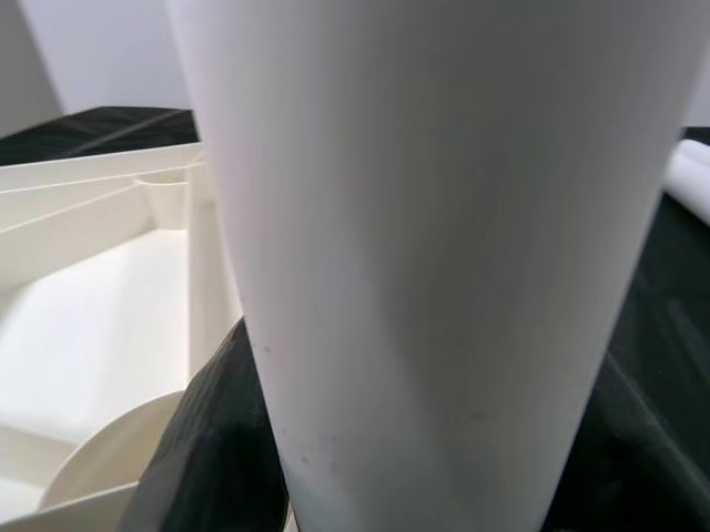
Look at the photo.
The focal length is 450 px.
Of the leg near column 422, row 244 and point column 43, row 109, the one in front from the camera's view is the leg near column 422, row 244.
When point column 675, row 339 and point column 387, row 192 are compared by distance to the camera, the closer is point column 387, row 192.
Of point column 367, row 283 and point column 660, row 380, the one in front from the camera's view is point column 367, row 283.
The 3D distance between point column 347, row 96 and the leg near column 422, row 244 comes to 2 centimetres.
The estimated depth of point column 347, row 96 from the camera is 5 centimetres.
